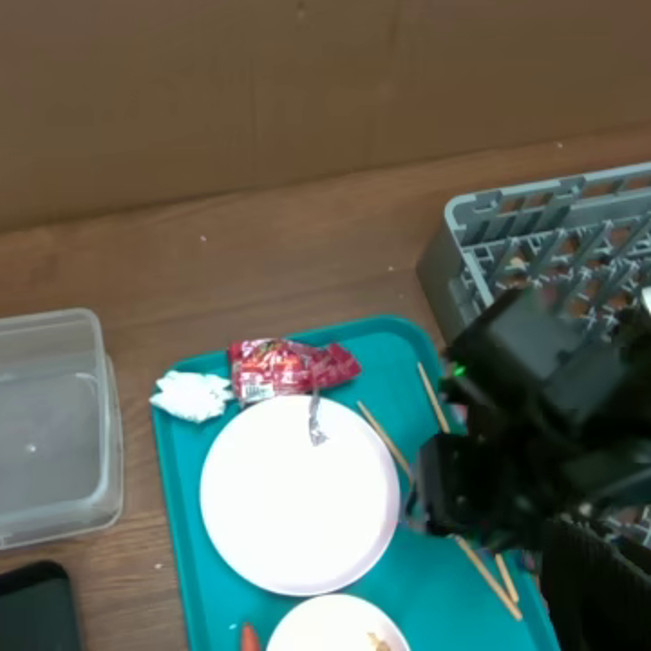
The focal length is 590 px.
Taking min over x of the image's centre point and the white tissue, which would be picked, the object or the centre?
the object

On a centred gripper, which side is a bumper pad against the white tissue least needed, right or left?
right

